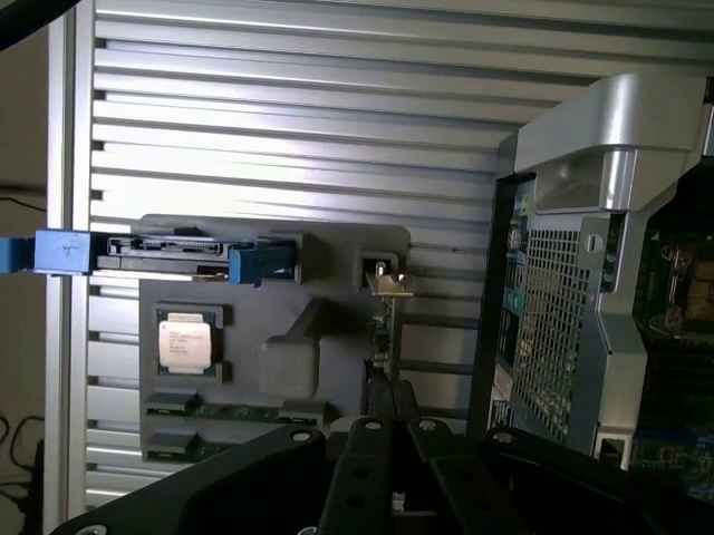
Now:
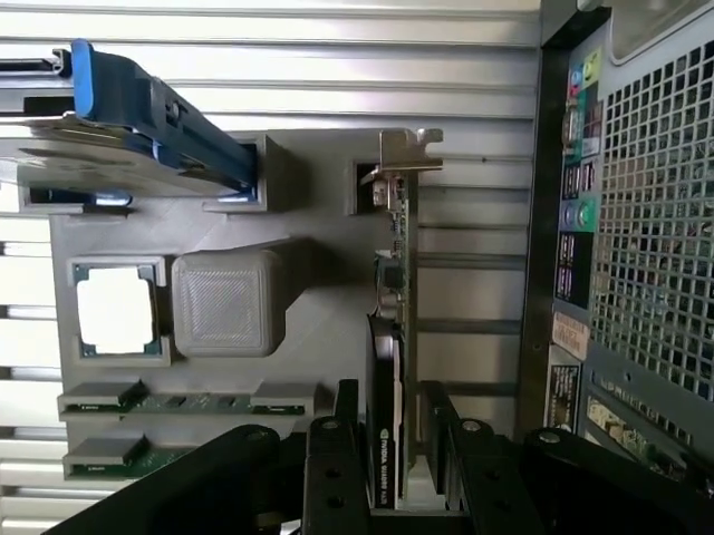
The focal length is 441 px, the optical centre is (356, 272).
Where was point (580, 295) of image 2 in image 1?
[509, 357]
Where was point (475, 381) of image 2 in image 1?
[440, 407]
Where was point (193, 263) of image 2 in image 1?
[273, 348]
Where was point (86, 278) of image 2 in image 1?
[166, 319]
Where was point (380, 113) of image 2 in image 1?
[380, 211]
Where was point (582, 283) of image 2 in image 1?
[511, 349]
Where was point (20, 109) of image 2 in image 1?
[195, 271]
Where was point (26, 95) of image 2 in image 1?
[198, 264]
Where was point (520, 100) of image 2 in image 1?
[481, 210]
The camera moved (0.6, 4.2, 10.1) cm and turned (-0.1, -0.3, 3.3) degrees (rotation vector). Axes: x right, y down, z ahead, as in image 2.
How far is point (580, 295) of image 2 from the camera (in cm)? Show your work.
Match in image 1: (509, 357)
Lens distortion: small
Without the rotation = (509, 357) rotated by (0.1, 0.3, -3.3) degrees = (516, 347)
Parallax in x = 516 - 580 = -64 px
Pixels from centre = 516 - 356 = 160 px
Depth = (focal length × move right - pixels from centre × move ahead) / parallax = (441 × 0.6 - 160 × 10.1) / (-64) = (264.6 - 1616) / (-64) = -1351.4 / (-64) = 21.1 cm
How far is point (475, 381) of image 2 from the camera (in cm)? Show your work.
Match in image 1: (440, 407)
Lens distortion: small
Without the rotation = (440, 407) rotated by (0.1, 0.3, -3.3) degrees = (450, 401)
Parallax in x = 450 - 475 = -25 px
Pixels from centre = 450 - 356 = 94 px
Depth = (focal length × move right - pixels from centre × move ahead) / parallax = (441 × 0.6 - 94 × 10.1) / (-25) = (264.6 - 949.4) / (-25) = -684.8 / (-25) = 27.4 cm
